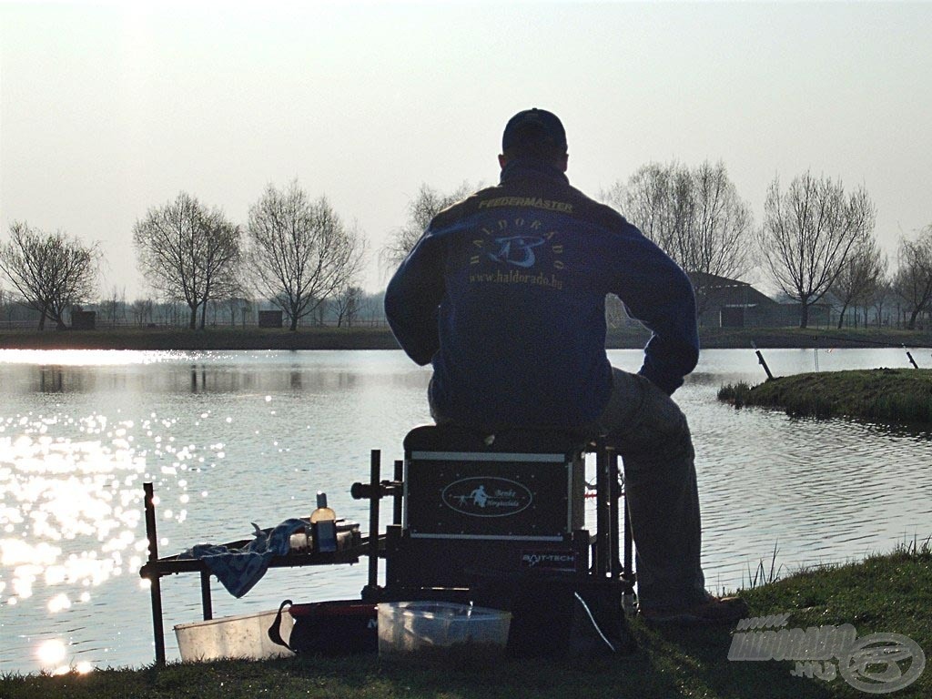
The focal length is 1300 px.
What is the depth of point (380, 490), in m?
4.66
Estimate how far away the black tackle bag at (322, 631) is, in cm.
435.2
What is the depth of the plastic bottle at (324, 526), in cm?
473.4
